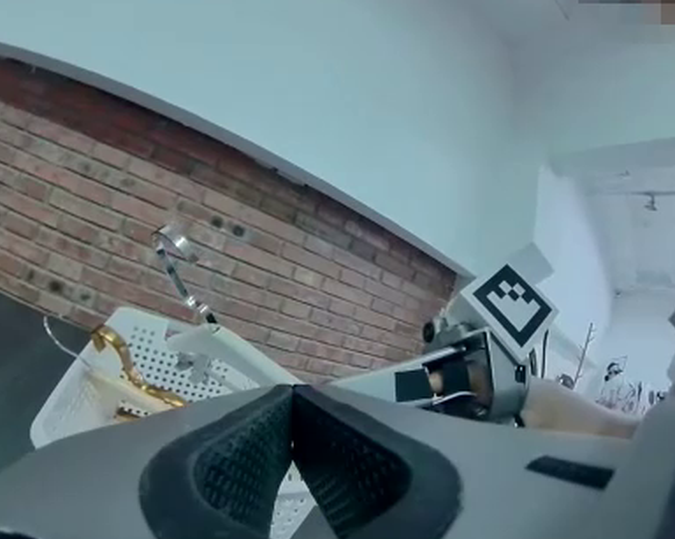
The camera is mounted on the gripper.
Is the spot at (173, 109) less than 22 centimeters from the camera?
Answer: nope
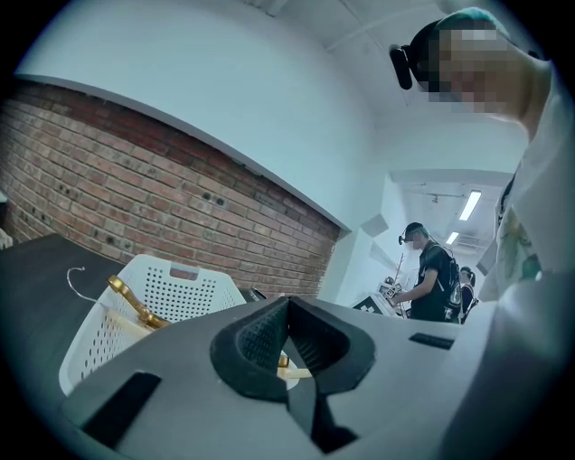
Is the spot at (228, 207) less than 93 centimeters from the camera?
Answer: yep
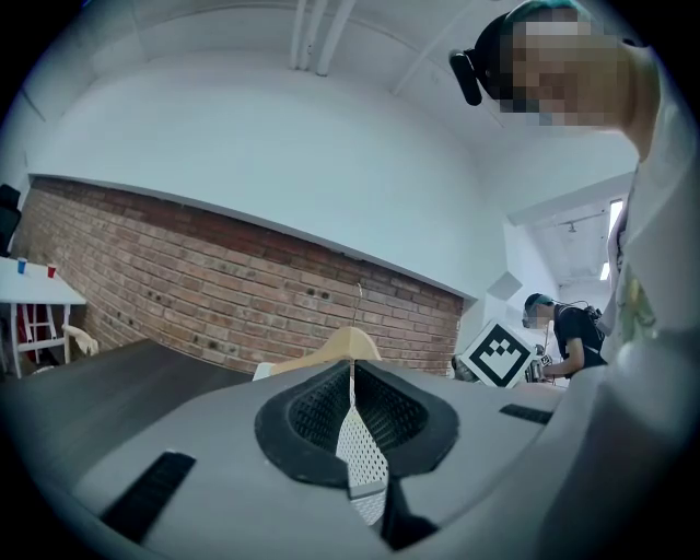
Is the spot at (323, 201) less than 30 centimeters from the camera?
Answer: nope
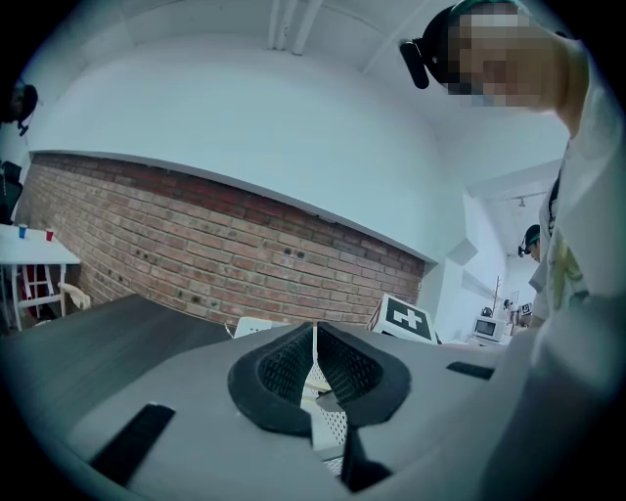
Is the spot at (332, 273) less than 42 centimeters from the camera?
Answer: nope
